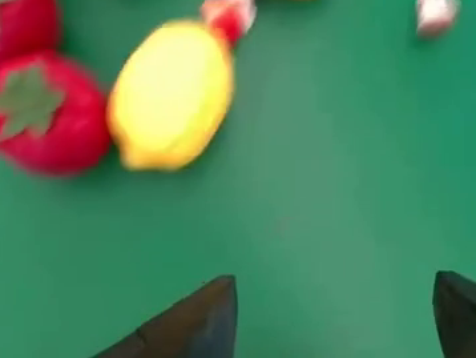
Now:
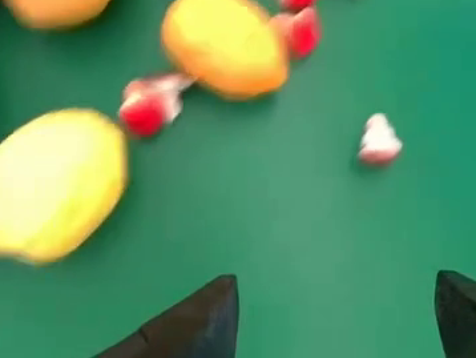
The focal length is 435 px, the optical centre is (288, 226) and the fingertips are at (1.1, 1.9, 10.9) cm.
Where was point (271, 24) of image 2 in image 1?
out of view
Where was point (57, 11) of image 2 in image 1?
out of view
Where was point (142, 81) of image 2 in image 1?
out of view
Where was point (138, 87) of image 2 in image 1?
[215, 0]
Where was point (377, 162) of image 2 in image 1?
[433, 33]
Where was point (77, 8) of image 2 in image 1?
out of view
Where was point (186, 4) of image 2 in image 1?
out of view
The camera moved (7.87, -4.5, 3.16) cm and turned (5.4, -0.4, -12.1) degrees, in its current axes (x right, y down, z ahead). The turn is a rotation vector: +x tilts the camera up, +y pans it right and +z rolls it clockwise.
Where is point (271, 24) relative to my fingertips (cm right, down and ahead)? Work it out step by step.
Match in image 1: out of view, so can't triangulate
Depth: about 30.6 cm
Right of the camera = (x - centre x) * depth / focal length = (271 - 288) * 30.6 / 435 = -1.2 cm
Down from the camera = (y - centre y) * depth / focal length = (24 - 226) * 30.6 / 435 = -14.2 cm
From the fingertips = (right, down, depth) - fingertips = (-1.2, -14.2, 30.6) - (1.1, 1.9, 10.9) = (-2.3, -16.1, 19.7) cm
Between the fingers? no
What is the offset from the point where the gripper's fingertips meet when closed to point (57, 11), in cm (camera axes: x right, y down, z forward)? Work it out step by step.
Match in image 1: out of view, so can't triangulate
Depth: about 24.8 cm
Right of the camera: about -13.4 cm
Down from the camera: about -12.4 cm
From the fingertips = (right, down, depth) - fingertips = (-13.4, -12.4, 24.8) - (1.1, 1.9, 10.9) = (-14.5, -14.3, 13.9) cm
Between the fingers? no
